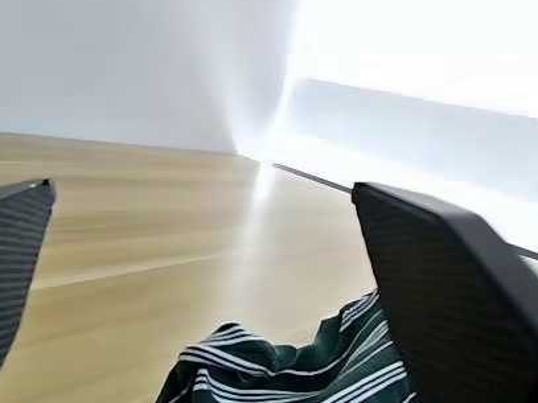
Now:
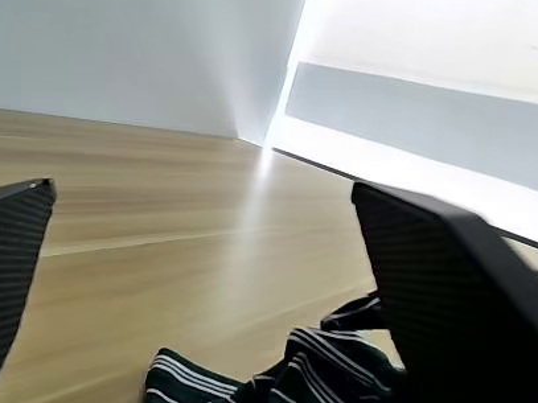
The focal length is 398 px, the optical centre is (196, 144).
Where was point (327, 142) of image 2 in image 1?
[326, 156]
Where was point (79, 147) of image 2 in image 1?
[83, 169]
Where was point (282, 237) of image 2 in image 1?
[283, 257]
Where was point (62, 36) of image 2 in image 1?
[64, 60]
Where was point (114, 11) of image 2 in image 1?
[114, 34]
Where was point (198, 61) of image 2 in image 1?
[198, 80]
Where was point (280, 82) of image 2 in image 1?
[279, 97]
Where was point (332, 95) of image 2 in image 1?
[330, 110]
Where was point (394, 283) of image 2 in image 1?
on the gripper
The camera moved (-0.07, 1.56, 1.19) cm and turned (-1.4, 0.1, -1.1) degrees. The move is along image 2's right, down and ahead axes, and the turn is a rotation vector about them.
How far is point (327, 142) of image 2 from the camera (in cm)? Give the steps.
Same point in image 1: (326, 156)
Lens distortion: small
Corrected for the turn = (326, 156) rotated by (1.4, -0.1, 1.1) degrees = (325, 149)
Shift in y = 149 - 142 = 7 px, too small to triangulate
Depth ~ 96.6 cm
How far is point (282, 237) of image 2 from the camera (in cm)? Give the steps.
Same point in image 1: (283, 257)
Lens distortion: small
Corrected for the turn = (283, 257) rotated by (1.4, -0.1, 1.1) degrees = (280, 248)
Shift in y = 248 - 237 = 11 px
Pixels from centre = 248 - 144 = 104 px
Depth = (focal length * move down - pixels from centre * move ahead) / shift = (398 * 1.56 - 104 * 1.19) / 11 = (620.88 - 123.76) / 11 = 497.12 / 11 = 45.2 cm
